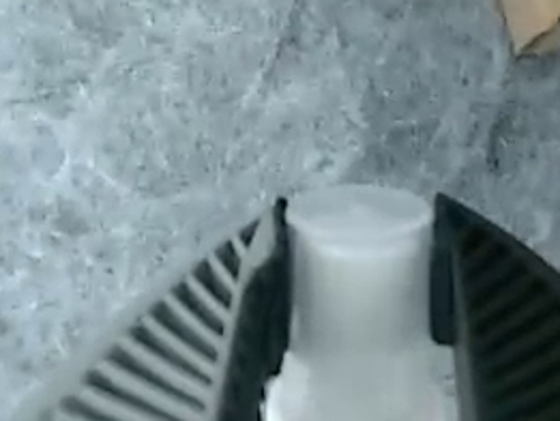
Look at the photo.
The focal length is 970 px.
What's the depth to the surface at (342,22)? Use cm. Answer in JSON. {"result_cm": 19.4}
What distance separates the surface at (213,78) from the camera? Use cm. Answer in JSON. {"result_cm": 19.9}
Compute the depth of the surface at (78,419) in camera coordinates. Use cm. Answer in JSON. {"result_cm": 9.9}
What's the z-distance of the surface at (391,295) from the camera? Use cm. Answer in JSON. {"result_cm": 12.8}
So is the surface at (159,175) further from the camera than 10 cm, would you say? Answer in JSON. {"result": true}
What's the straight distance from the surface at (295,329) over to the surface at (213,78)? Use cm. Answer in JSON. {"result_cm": 8.0}
